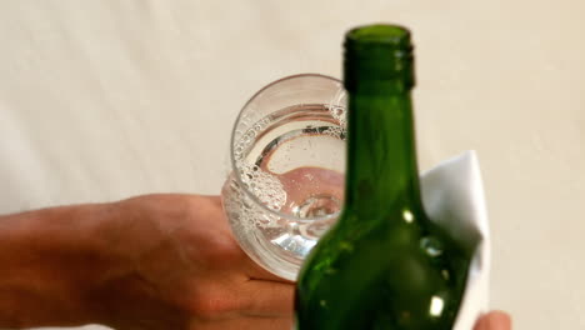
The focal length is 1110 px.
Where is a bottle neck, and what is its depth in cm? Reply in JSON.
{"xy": [380, 151], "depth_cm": 45.0}
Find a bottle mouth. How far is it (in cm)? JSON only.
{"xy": [379, 56], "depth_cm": 43.8}
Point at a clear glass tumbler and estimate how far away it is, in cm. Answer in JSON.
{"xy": [286, 169], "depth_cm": 63.2}
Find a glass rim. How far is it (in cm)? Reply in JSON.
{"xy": [238, 171], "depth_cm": 55.5}
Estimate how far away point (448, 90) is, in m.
0.836
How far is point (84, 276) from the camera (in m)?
0.715
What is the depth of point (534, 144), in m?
0.799
